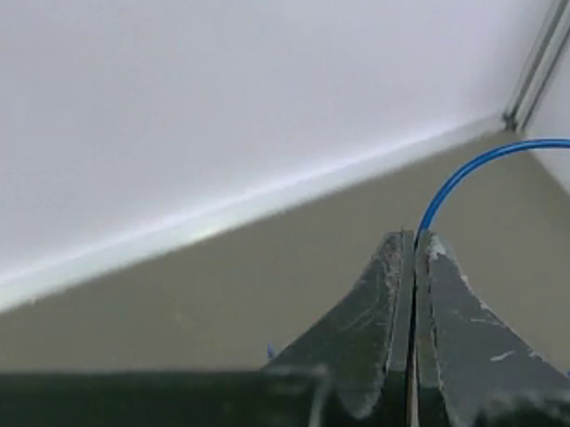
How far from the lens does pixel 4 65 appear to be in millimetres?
554

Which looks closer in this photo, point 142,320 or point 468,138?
point 142,320

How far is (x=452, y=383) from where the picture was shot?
2.92 inches

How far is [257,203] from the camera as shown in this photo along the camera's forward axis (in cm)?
81.3

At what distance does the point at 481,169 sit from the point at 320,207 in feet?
0.710

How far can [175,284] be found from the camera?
74.3 cm

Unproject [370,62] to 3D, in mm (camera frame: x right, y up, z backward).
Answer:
(88, 156, -740)

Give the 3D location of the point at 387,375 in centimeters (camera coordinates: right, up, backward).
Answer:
(1.1, -1.7, -7.8)

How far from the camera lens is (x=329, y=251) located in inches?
30.76

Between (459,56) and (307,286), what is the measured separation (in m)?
0.312

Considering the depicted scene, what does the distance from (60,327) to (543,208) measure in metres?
0.540

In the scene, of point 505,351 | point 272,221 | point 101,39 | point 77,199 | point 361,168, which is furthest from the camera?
point 361,168

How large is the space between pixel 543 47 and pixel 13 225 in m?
0.616

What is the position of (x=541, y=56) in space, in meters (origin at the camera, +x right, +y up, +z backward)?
(0.320, 0.196, -0.862)

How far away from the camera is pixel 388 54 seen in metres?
0.746

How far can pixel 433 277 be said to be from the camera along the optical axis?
11.4 centimetres

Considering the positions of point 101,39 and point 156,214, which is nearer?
point 101,39

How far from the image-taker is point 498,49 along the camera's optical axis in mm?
832

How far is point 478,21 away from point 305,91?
8.48 inches

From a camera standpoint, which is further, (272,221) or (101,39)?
(272,221)

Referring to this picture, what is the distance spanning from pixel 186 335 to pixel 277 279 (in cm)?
10.5

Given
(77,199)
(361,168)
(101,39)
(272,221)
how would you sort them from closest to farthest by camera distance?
(101,39)
(77,199)
(272,221)
(361,168)

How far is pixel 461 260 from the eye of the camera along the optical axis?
789 mm
